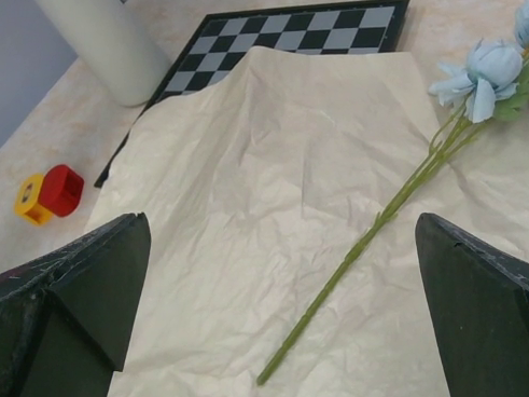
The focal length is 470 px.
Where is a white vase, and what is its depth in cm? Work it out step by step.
Pixel: (98, 26)
Endpoints: (71, 46), (122, 4)
Size in the image = sqrt((122 - 71)^2 + (46 - 4)^2) = 66 px
Physical size ≈ 8.3 cm
Distance = focal length * physical size / size in the image = 470 * 8.3 / 66 = 59.1 cm
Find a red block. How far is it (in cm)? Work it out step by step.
Pixel: (64, 182)
Endpoints: (48, 208), (74, 172)
Size in the image = sqrt((74 - 48)^2 + (208 - 172)^2) = 44 px
Physical size ≈ 5.4 cm
Distance = focal length * physical size / size in the image = 470 * 5.4 / 44 = 57.7 cm
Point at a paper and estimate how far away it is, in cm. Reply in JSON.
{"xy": [263, 163], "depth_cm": 45.2}
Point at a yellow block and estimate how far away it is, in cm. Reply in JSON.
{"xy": [32, 211], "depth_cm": 57.8}
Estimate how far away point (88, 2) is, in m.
0.56
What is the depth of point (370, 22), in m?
0.56
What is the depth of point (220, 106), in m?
0.52
